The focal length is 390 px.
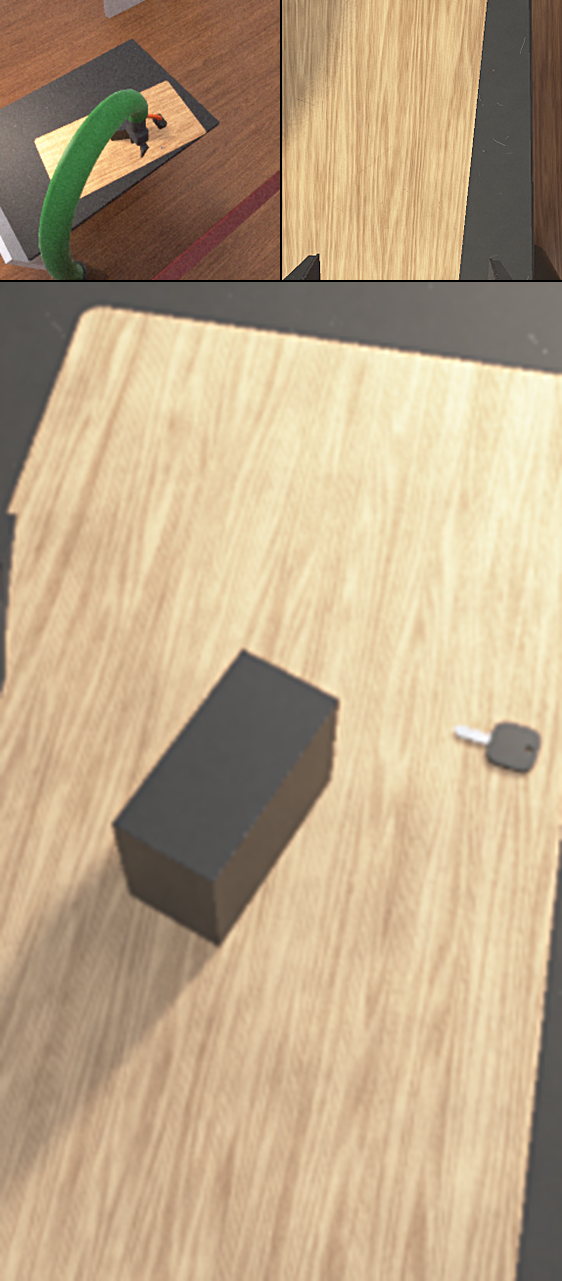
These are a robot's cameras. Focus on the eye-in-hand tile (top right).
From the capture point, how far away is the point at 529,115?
0.751 ft

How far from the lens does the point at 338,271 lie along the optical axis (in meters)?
0.255

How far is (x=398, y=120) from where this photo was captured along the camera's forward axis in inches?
9.13

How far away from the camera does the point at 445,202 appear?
0.242m

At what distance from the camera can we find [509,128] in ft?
0.758

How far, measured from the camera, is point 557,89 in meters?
0.829

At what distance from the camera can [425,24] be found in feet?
0.721

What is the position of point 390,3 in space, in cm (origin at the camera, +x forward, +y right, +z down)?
(21.8, -1.7, -7.5)

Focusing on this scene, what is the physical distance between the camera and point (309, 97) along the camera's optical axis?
23.1 cm

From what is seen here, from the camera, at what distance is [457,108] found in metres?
0.229
